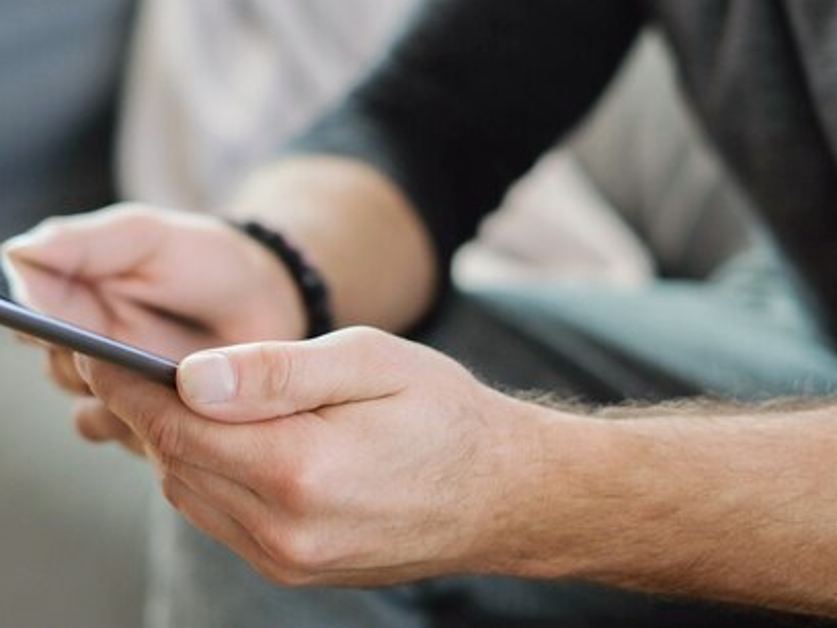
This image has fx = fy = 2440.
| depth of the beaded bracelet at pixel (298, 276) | 38.2 in |
